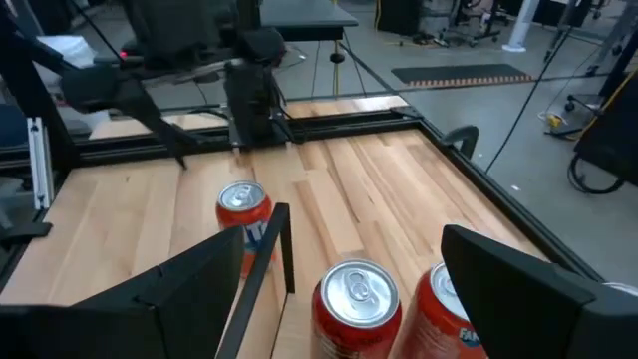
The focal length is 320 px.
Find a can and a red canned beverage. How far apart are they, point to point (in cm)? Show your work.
Can: pixel (355, 295), depth ≈ 22.2 cm
Red canned beverage: pixel (440, 337), depth ≈ 22.4 cm
Offset in the image plane ≈ 6.7 cm
Depth offset = 22.4 - 22.2 = 0.2 cm
Distance = sqrt(offset in the image plane^2 + depth offset^2) = sqrt(6.7^2 + 0.2^2) = 6.7 cm
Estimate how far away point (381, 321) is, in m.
0.209
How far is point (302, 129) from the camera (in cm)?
71.0
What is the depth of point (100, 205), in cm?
52.6
